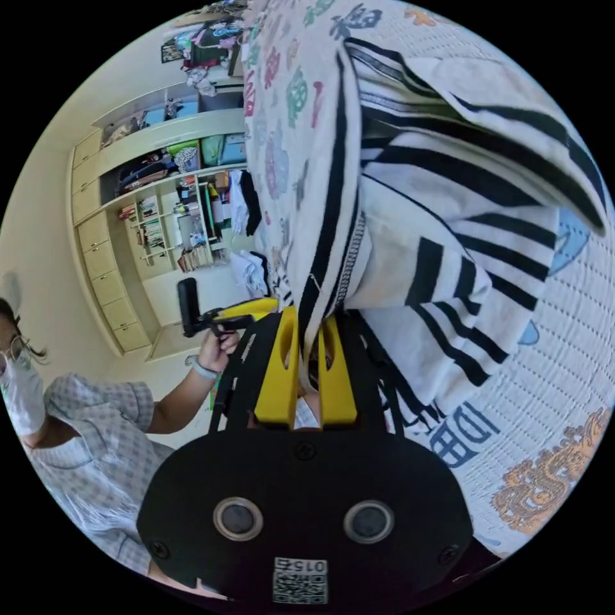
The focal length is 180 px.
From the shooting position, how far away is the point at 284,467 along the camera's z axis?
4.0 cm

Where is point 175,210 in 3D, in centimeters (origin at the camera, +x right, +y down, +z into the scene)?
(-189.3, -145.4, 192.7)

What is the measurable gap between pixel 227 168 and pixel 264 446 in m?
2.559

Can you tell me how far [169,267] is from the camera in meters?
2.319

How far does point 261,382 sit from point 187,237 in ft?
9.518

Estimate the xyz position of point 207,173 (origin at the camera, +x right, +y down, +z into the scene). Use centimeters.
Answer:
(-120.4, -166.7, 158.6)

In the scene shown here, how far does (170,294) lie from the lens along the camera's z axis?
2.511 metres

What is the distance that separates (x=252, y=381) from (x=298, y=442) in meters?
0.034

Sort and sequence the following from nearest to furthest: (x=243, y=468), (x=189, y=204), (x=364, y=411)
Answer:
(x=243, y=468), (x=364, y=411), (x=189, y=204)

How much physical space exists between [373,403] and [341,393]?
0.044 feet

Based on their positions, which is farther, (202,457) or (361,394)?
(361,394)

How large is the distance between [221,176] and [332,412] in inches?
100.87

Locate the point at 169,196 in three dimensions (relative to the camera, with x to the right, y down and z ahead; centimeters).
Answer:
(-200.1, -166.0, 182.1)

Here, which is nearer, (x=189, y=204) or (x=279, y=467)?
(x=279, y=467)

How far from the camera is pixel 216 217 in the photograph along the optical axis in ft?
6.683

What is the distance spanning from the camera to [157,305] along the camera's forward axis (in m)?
2.475

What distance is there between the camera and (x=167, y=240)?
2.075 meters

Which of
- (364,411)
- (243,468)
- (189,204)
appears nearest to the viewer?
(243,468)

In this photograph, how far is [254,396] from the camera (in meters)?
0.065

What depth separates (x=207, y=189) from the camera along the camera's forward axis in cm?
174.8

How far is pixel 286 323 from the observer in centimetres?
10.2

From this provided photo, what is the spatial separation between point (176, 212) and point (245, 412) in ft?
9.996
